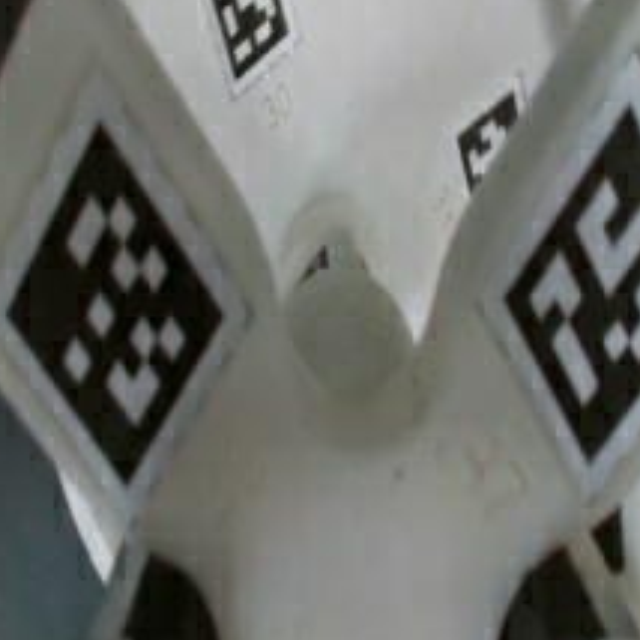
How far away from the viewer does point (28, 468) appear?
184mm

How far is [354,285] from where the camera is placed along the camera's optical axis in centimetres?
10.7

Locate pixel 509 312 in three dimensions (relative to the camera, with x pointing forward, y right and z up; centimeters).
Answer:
(5.9, 2.4, 0.1)

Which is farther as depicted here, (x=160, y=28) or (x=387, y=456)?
(x=160, y=28)

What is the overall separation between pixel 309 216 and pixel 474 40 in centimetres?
6.4

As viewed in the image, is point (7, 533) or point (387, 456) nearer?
point (387, 456)

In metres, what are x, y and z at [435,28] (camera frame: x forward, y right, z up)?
(0.155, 0.038, 0.054)

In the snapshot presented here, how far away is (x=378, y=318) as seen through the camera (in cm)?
10.1

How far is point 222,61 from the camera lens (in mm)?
157

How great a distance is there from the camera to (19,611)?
0.20 m

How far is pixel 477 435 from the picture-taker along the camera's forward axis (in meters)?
0.06

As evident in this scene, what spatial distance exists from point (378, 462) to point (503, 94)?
121 mm

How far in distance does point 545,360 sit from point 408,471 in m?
0.02

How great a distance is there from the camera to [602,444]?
0.207ft

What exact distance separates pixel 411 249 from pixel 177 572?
0.390ft

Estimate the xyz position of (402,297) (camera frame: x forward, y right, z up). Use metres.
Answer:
(0.173, 0.030, 0.005)

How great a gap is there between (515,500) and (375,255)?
0.10 meters

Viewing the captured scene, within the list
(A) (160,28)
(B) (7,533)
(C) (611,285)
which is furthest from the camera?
(B) (7,533)

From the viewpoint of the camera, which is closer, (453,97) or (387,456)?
(387,456)

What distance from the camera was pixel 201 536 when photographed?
68 mm

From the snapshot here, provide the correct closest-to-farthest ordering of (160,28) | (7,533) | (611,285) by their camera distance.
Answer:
(611,285)
(160,28)
(7,533)

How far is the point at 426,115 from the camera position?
0.527ft
